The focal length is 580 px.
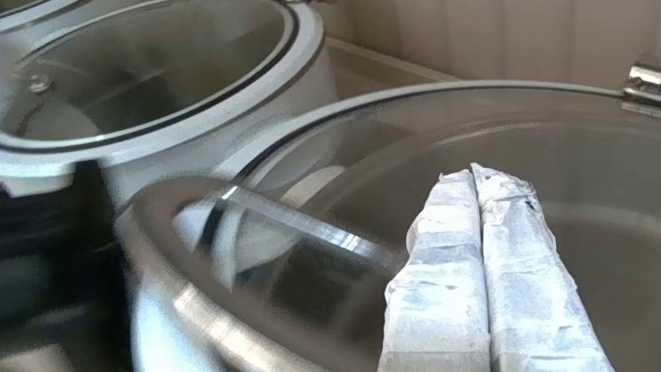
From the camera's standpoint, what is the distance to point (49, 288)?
262 millimetres

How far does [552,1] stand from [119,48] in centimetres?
46.9

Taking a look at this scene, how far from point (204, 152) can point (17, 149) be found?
0.147m

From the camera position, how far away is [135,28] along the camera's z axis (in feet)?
2.286

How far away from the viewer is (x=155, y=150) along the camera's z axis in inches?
18.13

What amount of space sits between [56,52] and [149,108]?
0.101m

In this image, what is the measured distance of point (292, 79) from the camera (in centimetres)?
50.4

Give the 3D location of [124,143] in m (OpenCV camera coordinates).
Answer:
(-0.154, -0.031, 0.469)

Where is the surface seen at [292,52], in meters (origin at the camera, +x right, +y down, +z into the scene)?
(-0.031, -0.118, 0.531)

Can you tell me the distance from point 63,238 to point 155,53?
18.75 inches

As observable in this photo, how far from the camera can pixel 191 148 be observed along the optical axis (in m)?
0.467

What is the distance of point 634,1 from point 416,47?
281 millimetres

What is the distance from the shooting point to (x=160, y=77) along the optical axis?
693mm

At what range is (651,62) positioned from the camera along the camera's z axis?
0.356 m

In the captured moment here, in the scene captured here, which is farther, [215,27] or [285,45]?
[215,27]

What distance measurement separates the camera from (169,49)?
2.300 feet

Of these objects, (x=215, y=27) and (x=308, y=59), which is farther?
(x=215, y=27)

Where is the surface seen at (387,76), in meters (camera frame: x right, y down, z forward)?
(0.072, -0.132, 0.702)

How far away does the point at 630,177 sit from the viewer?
33.5cm

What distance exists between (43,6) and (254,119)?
42.6 centimetres
